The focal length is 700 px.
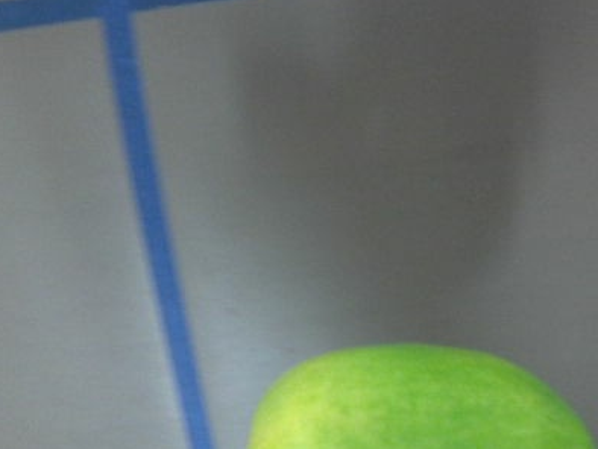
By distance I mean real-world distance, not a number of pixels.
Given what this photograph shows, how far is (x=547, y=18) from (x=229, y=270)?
14.7 cm

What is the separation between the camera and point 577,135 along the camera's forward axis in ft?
0.836

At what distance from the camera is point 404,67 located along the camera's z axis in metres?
0.247

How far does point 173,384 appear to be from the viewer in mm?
287

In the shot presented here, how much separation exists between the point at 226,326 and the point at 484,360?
0.450 ft

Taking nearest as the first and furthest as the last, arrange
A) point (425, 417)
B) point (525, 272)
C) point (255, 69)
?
point (425, 417) < point (255, 69) < point (525, 272)

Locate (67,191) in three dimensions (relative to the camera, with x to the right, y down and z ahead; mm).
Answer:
(-83, -12, 262)

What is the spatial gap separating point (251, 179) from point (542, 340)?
0.135 meters

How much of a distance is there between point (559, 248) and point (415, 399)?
144mm

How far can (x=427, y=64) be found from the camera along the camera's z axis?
0.247 meters

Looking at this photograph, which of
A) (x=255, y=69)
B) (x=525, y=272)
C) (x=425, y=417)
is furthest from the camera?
(x=525, y=272)

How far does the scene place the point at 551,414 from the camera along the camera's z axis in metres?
0.152

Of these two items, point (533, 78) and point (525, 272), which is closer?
point (533, 78)

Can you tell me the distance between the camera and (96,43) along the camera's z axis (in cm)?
24.6

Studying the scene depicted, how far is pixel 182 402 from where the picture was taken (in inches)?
11.38

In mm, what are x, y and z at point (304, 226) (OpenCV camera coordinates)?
(2, 1, 266)

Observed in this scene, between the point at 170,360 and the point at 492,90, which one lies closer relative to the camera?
the point at 492,90

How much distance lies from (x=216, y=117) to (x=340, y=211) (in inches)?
2.22

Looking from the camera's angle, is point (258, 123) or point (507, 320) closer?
point (258, 123)

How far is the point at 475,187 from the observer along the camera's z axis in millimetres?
261

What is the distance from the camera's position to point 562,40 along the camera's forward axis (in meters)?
0.244

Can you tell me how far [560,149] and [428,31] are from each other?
6.6 cm

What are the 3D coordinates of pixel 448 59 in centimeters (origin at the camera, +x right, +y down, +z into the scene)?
(5.3, -5.8, 24.6)
